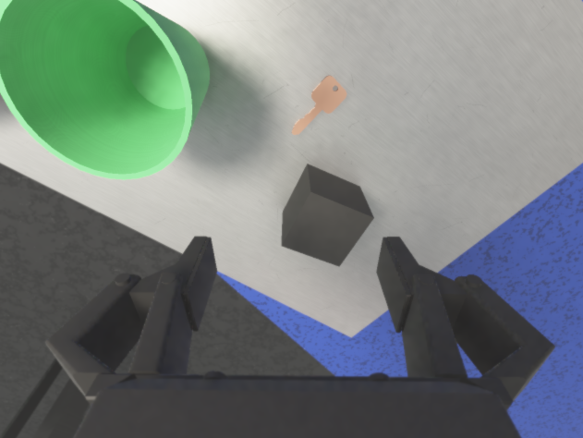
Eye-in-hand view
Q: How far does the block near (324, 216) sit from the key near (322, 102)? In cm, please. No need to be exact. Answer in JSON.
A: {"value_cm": 8}
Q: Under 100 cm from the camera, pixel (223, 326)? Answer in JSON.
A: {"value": false}
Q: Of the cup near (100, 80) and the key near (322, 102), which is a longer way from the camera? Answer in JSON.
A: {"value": "key"}
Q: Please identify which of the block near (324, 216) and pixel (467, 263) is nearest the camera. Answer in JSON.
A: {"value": "block near (324, 216)"}
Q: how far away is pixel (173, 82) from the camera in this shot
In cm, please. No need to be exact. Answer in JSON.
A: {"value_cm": 21}
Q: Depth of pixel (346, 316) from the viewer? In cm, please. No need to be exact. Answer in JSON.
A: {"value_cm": 35}
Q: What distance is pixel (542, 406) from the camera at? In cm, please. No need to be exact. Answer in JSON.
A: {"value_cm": 46}
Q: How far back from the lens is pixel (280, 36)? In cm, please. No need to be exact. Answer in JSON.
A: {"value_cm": 20}
